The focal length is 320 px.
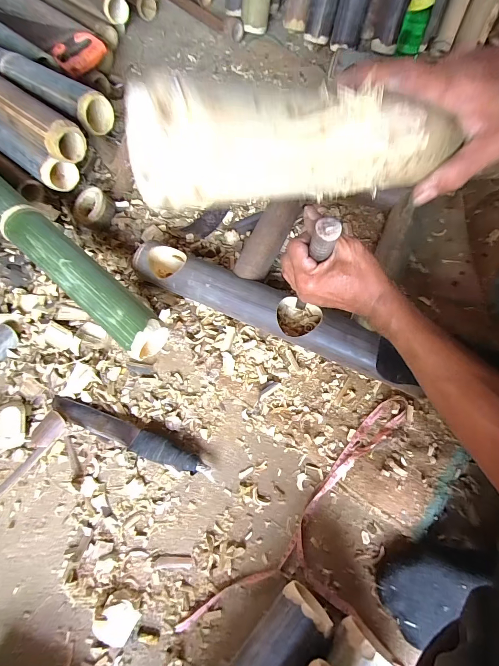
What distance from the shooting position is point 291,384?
1.695 ft

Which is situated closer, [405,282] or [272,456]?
[272,456]

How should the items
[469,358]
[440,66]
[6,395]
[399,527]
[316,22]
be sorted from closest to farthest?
[440,66], [469,358], [399,527], [6,395], [316,22]

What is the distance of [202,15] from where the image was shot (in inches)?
33.40

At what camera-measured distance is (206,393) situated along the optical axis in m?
0.52

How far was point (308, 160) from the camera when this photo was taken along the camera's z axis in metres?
0.20

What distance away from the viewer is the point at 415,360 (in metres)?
0.31

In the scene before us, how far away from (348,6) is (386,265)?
721 mm

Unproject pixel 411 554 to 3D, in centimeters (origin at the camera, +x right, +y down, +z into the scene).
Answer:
(20.6, 28.2, 40.8)

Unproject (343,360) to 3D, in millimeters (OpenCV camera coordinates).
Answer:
(143, 42, 485)

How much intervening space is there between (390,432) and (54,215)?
2.398ft

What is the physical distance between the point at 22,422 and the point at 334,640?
1.662 ft

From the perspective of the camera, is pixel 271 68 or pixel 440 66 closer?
pixel 440 66

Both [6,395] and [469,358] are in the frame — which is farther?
[6,395]

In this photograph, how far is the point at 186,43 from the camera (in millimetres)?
842

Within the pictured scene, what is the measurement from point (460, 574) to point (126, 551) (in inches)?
16.71

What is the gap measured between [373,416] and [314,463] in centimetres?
11.5

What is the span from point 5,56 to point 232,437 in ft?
2.64

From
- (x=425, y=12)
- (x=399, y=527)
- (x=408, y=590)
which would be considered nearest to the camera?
(x=408, y=590)

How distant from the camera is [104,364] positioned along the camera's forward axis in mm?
540

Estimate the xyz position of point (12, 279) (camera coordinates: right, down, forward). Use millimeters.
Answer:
(-443, -101, 598)

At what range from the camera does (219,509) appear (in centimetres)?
45.9

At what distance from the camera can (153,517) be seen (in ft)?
1.50
